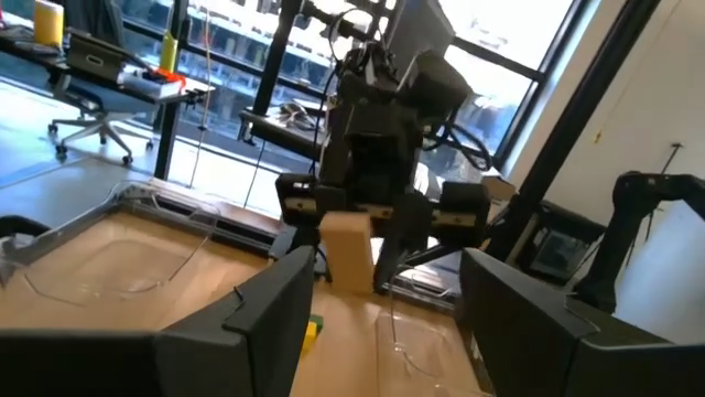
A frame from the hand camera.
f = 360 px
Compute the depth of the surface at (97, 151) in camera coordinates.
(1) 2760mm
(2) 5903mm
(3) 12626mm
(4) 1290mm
1
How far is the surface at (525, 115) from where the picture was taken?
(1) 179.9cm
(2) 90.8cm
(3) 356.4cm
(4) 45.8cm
3
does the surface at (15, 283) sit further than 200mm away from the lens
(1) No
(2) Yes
2
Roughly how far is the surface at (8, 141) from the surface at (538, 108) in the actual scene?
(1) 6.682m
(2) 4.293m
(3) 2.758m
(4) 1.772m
2
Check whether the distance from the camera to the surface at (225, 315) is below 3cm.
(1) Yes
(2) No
2
